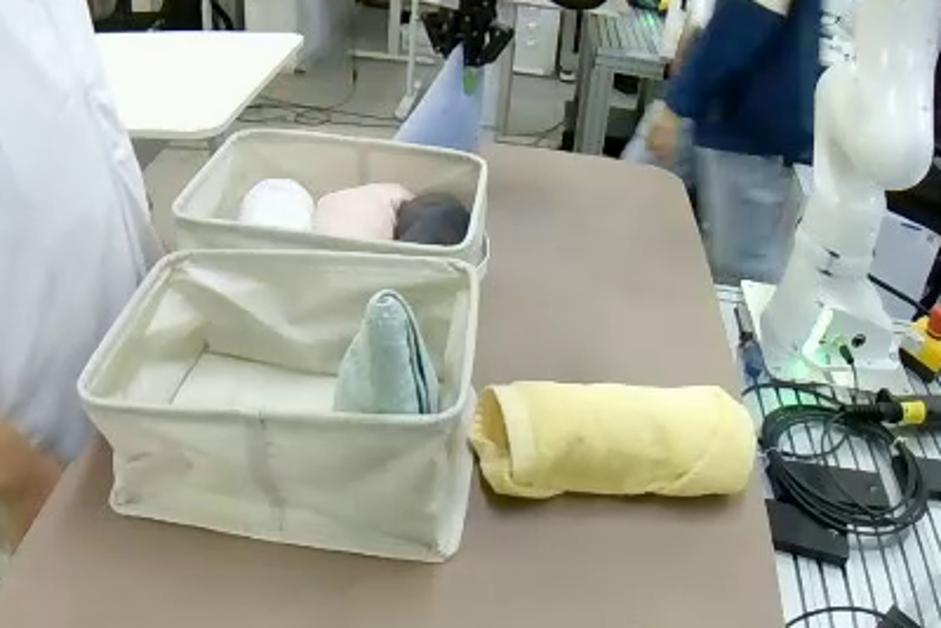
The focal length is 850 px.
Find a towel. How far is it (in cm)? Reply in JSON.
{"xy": [546, 441], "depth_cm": 64.3}
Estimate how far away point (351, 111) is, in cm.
378.2
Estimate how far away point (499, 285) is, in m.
0.919
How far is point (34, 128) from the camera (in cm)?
68.3
